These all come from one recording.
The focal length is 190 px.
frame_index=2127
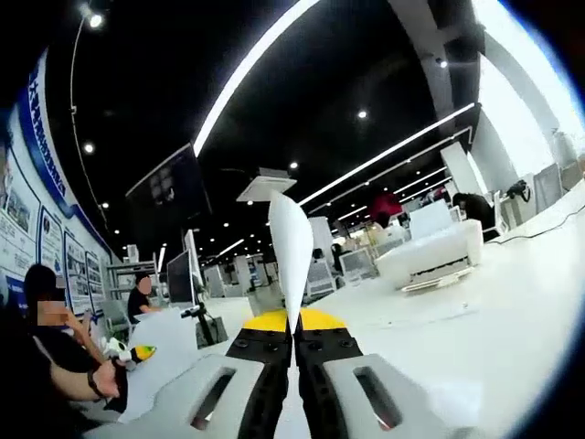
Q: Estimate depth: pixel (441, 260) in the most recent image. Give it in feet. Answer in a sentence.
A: Pixel (441, 260) in the most recent image has a depth from the camera of 1.7 ft.
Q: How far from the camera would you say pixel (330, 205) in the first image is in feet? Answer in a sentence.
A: As far as I can tell, pixel (330, 205) in the first image is 19.2 ft from the camera.
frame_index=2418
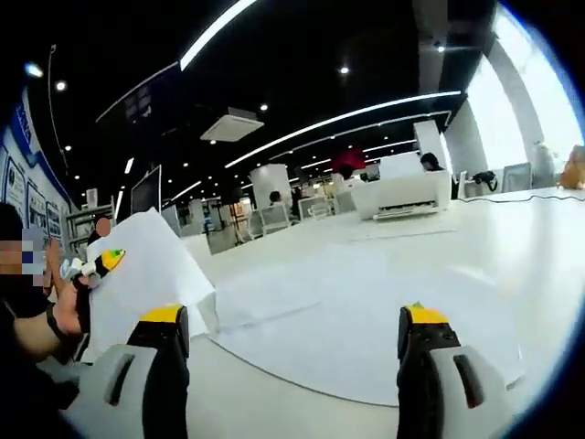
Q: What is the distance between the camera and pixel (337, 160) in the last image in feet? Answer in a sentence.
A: The distance between the lens and pixel (337, 160) in the last image is 10.0 ft.
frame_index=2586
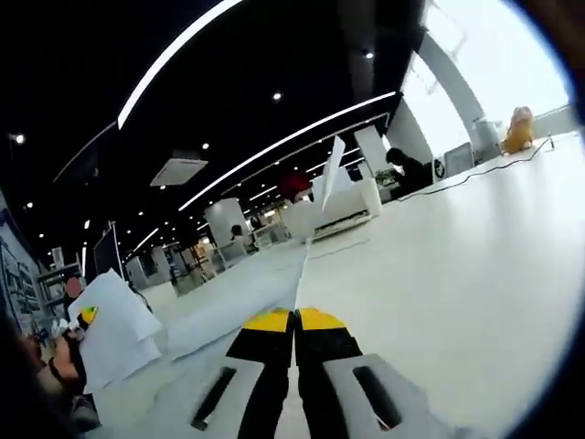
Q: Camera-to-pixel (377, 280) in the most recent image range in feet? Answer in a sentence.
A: The range from the camera to pixel (377, 280) in the most recent image is 0.8 ft.
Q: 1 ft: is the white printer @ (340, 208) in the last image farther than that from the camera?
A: Yes
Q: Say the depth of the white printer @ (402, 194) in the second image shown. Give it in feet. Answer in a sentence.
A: From where the picture was taken, the white printer @ (402, 194) in the second image shown is about 2.1 ft away.
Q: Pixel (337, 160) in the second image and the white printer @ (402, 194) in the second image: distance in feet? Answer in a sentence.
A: The direct distance between pixel (337, 160) in the second image and the white printer @ (402, 194) in the second image works out to 8.5 ft.
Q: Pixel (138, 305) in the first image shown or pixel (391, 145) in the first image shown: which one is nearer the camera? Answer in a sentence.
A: Of pixel (138, 305) in the first image shown and pixel (391, 145) in the first image shown, the shallower in depth is pixel (138, 305) in the first image shown.
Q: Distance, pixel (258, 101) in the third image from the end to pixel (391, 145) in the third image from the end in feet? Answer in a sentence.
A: The estimated distance from pixel (391, 145) in the third image from the end to pixel (258, 101) in the third image from the end is 9.3 ft.
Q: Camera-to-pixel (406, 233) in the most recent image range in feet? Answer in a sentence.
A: Along the camera's viewing axis, pixel (406, 233) in the most recent image is 1.2 ft out.
